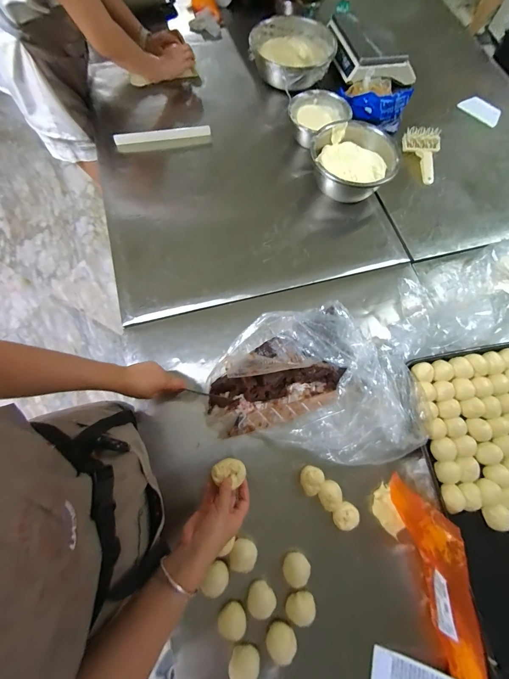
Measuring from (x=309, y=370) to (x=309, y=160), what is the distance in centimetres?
79.7

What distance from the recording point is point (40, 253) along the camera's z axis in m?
1.641

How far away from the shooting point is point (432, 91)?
1.068 metres

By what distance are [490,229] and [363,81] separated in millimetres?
694

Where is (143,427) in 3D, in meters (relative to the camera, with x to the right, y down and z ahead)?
(-0.245, 0.194, 0.625)

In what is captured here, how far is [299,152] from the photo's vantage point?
3.306ft

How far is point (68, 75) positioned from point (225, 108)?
505 mm

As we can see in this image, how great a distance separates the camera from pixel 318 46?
102.8 cm

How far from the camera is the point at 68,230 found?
1.778 metres

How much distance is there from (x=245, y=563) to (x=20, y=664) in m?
0.425

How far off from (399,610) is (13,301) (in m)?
2.040

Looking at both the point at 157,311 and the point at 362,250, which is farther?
the point at 362,250

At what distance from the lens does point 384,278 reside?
0.787 m

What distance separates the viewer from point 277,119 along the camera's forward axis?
1082 millimetres

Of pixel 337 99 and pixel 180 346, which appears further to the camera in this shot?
pixel 337 99

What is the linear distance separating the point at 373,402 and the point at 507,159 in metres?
1.084

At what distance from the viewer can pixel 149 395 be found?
0.566 metres

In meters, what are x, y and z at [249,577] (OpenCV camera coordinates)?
(-0.010, 0.476, 0.568)

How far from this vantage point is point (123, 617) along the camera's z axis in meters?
0.352

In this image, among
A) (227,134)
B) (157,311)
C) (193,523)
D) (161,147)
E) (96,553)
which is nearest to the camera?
(96,553)

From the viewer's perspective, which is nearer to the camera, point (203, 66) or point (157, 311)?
point (157, 311)

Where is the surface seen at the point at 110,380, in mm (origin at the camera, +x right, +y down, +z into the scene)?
(-263, 75, 521)

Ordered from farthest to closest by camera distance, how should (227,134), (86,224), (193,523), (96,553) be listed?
(86,224), (227,134), (193,523), (96,553)
